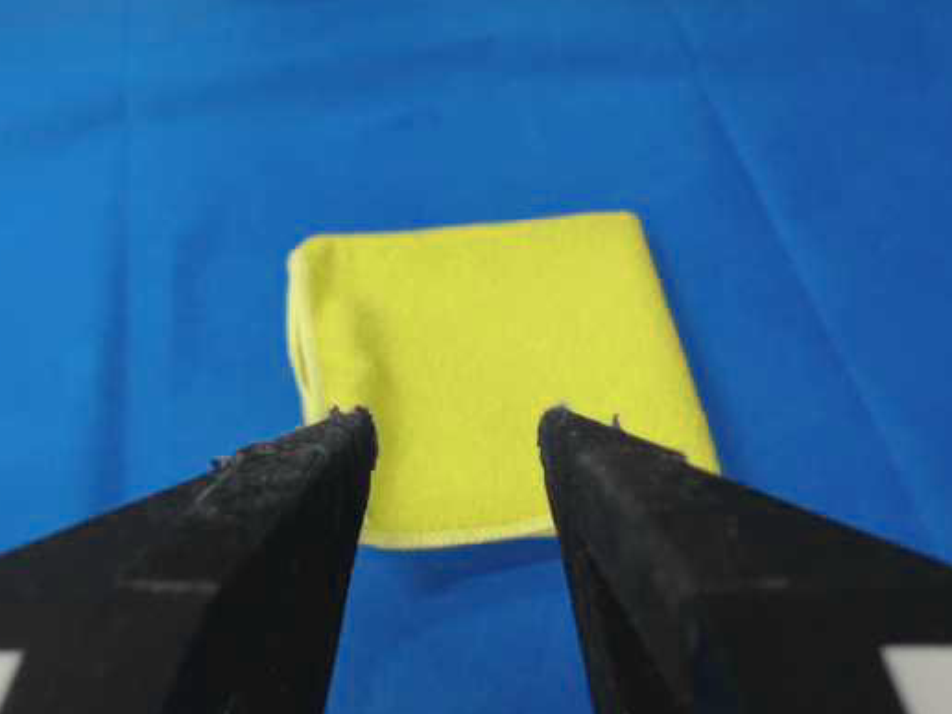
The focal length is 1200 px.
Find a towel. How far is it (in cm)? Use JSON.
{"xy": [458, 331], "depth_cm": 46.0}
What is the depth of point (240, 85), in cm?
60.7
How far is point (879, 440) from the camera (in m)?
0.44
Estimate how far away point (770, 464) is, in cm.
43.3
